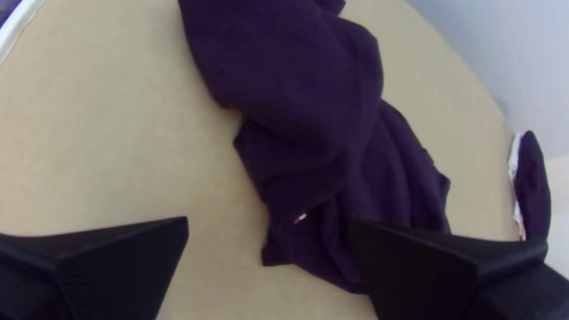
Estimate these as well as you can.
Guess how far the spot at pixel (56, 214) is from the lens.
6.0 in
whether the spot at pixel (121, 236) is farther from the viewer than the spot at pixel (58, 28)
nope
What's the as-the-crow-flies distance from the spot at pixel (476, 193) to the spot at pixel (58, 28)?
25.4 in
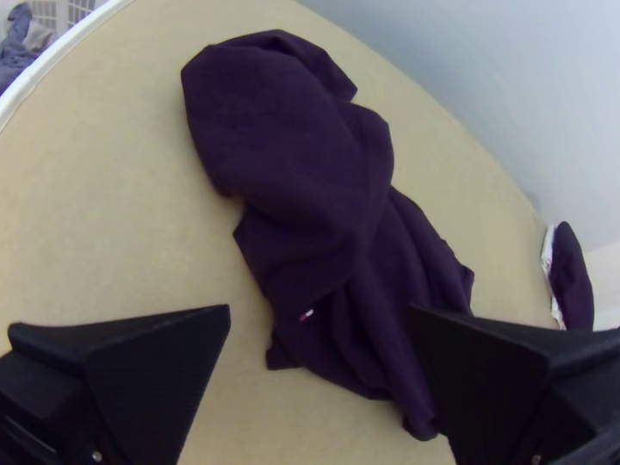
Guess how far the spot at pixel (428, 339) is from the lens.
3.4 in
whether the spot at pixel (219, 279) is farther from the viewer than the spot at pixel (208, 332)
yep
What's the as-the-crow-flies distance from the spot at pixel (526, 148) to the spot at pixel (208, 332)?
32.5 in
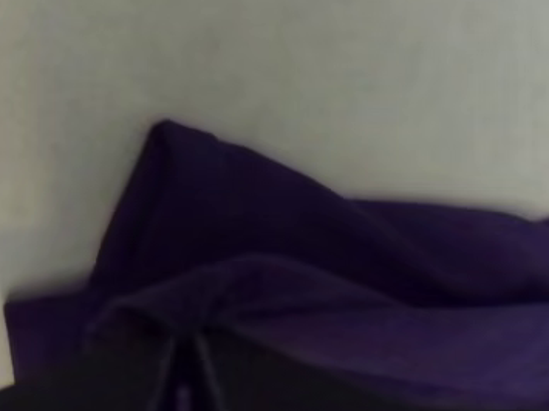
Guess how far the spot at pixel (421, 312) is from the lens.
8.5 in
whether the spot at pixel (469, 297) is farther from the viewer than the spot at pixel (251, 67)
yep
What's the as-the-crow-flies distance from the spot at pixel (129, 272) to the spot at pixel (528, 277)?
8.0 in
